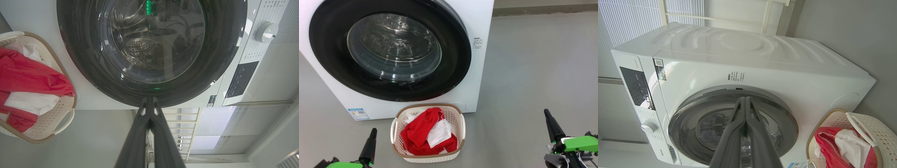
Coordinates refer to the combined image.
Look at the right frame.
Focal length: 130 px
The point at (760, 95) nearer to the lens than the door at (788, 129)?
yes
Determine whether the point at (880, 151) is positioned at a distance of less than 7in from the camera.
no
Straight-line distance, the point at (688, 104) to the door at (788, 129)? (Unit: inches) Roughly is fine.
14in
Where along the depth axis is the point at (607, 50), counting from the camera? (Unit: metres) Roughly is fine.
1.29m
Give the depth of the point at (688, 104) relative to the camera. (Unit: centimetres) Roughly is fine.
40cm
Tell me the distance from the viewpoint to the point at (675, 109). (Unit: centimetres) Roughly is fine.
44cm
